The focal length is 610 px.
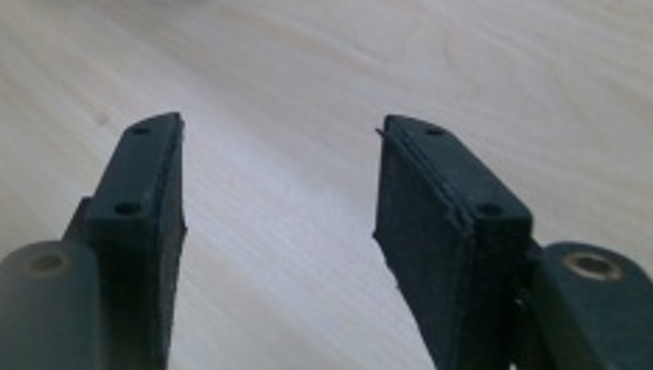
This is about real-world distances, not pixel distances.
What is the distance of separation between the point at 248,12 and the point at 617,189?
14.7cm

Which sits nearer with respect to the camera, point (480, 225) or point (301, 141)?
point (480, 225)

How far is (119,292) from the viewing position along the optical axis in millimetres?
74

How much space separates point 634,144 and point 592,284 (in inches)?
5.42

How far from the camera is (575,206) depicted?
0.185 meters

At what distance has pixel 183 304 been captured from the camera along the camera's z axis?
0.184m

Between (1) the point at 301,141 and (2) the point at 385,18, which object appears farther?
(2) the point at 385,18

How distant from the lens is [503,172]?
0.634ft

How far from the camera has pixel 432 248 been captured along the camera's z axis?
8.7 cm

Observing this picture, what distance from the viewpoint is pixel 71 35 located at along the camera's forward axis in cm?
25.7

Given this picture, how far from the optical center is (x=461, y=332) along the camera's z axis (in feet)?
0.269

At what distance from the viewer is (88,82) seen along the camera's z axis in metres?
0.239

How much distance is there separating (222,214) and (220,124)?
3.7 cm

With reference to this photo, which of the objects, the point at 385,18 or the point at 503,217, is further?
the point at 385,18

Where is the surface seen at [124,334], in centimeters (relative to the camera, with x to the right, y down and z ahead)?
(-2.6, 1.9, 7.6)

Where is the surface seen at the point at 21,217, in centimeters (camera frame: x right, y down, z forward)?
(-11.0, 1.2, 20.8)

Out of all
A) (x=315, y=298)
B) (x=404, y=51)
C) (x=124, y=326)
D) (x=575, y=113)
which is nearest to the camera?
(x=124, y=326)

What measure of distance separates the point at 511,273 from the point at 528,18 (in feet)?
0.548

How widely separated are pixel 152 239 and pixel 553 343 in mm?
46

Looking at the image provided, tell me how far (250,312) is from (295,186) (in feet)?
0.142

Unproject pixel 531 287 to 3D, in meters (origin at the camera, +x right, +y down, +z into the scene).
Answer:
(0.023, 0.012, 0.078)

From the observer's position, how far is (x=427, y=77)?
216 millimetres

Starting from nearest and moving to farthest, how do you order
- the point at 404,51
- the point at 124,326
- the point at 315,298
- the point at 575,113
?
the point at 124,326
the point at 315,298
the point at 575,113
the point at 404,51
